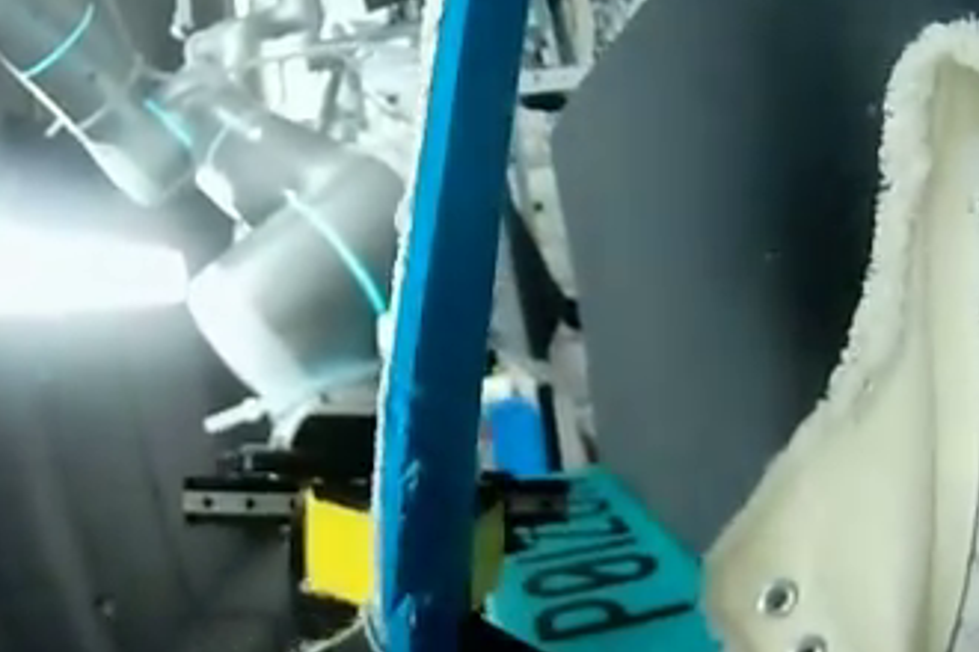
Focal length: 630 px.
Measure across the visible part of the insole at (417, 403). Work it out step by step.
Real span ≈ 1.2 cm
Opposite edges: (380, 400), (480, 409)
Apparent span = √((480 - 380)² + (409 - 400)²) = 100 px
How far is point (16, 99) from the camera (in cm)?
230.4
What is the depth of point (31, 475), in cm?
241.4
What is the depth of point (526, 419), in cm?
151.2
